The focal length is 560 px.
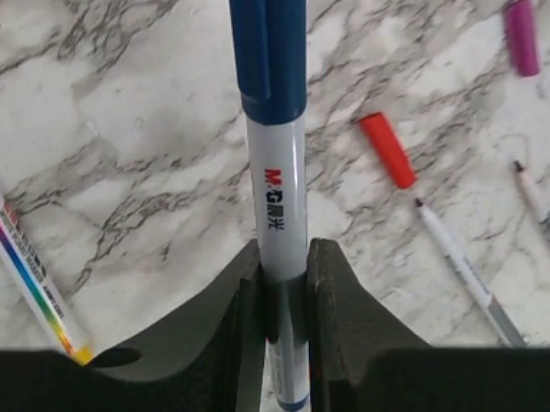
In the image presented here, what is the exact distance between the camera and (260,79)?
84 millimetres

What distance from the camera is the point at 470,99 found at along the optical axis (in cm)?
29.0

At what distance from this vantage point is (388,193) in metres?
0.277

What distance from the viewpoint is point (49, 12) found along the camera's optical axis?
0.657 ft

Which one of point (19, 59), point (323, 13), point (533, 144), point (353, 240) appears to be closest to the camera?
point (19, 59)

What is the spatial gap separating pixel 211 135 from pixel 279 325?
124mm

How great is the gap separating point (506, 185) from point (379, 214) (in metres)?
0.088

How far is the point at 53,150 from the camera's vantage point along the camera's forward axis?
0.685 feet

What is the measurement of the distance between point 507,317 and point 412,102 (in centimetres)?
14.3

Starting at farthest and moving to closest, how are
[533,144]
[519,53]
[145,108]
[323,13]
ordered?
[533,144] → [519,53] → [323,13] → [145,108]

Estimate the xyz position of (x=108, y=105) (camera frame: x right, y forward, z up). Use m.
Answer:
(-0.062, 0.214, 0.038)

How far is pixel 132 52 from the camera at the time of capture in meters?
0.214

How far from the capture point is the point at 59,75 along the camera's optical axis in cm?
20.5

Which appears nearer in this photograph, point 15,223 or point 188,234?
point 15,223

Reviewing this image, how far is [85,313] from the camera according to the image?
0.734ft

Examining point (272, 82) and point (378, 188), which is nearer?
point (272, 82)

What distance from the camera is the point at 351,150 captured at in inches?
10.36

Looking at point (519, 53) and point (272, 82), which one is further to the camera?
point (519, 53)

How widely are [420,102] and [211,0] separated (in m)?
0.115

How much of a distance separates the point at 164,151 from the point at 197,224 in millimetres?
33

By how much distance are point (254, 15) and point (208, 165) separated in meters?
0.161

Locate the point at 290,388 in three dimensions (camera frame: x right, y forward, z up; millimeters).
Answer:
(4, 137, -43)

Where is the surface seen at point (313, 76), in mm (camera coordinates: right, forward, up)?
(17, 248, 58)
